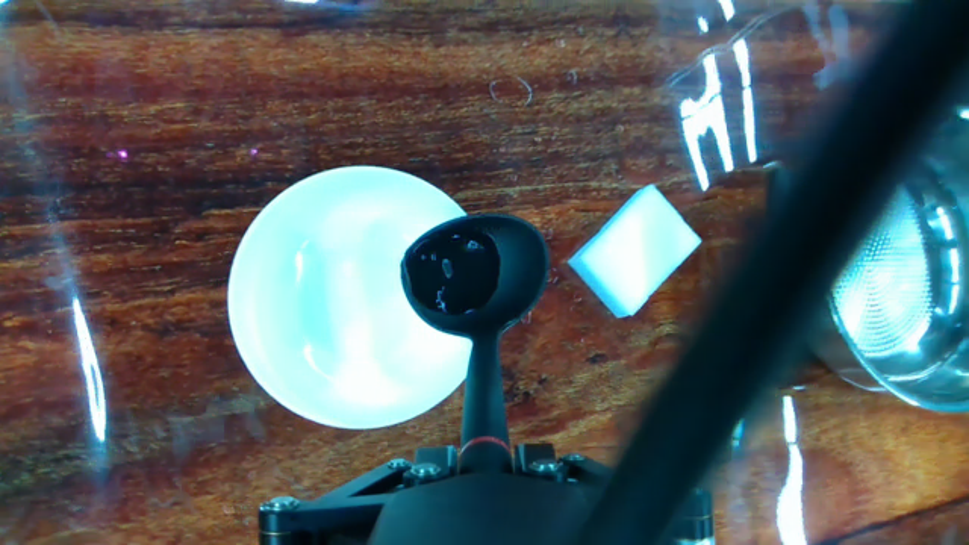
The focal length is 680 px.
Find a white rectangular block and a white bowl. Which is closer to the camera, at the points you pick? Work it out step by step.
White rectangular block: pixel (633, 249), depth: about 60.1 cm
White bowl: pixel (327, 303), depth: about 53.9 cm
Compare the depths: 53.9 < 60.1
Closer: white bowl
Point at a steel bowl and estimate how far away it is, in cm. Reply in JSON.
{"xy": [909, 288], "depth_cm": 70.8}
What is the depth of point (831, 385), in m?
0.683
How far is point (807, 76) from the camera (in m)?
0.709
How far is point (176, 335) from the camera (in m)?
0.515
